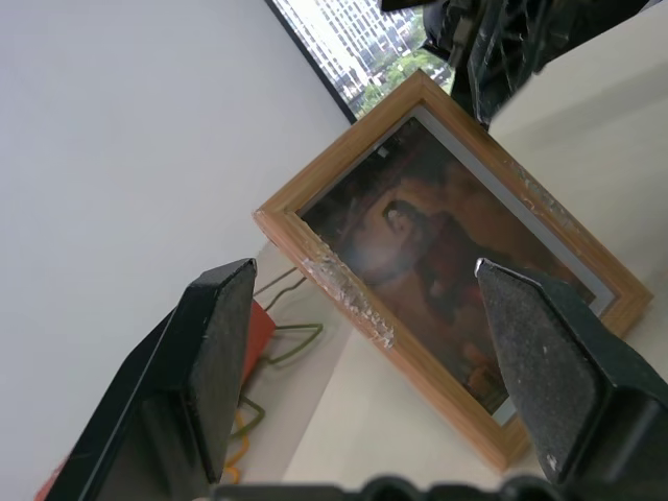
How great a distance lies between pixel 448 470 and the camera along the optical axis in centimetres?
19.3

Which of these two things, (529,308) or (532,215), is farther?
(532,215)

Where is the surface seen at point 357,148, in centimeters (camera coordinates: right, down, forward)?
(1.2, -5.0, 20.5)

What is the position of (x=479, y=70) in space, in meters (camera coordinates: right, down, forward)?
(0.073, -0.090, 0.205)

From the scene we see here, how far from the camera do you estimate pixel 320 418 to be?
28.1cm

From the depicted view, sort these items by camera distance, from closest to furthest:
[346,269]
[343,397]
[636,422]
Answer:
1. [636,422]
2. [346,269]
3. [343,397]

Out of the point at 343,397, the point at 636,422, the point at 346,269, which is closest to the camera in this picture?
the point at 636,422

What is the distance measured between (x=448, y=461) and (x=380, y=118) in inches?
6.71

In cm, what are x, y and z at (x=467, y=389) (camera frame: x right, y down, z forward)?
(6.0, 6.3, 18.6)

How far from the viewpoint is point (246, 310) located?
3.84 inches

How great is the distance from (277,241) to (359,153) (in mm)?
59

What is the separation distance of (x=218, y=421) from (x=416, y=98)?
18.1cm

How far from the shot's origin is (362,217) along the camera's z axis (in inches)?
8.01

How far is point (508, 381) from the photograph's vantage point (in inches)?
3.56

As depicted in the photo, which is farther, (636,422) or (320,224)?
(320,224)

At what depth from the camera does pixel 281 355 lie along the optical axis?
15.62 inches

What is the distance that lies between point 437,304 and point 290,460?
15.3cm

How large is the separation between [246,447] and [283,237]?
0.205m

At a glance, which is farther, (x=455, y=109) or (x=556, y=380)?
(x=455, y=109)

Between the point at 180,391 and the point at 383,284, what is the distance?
14.6 cm

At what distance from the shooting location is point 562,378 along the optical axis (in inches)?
2.75

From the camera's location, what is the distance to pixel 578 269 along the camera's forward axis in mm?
197

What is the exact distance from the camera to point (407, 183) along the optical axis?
0.207 metres
